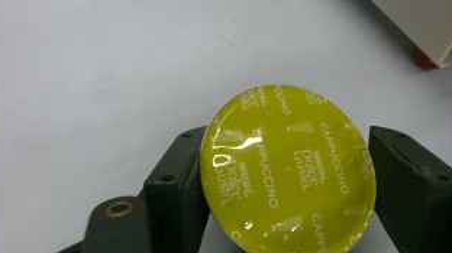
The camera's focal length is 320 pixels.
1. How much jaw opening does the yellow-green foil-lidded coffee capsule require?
50 millimeters
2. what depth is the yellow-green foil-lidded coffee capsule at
83 millimeters
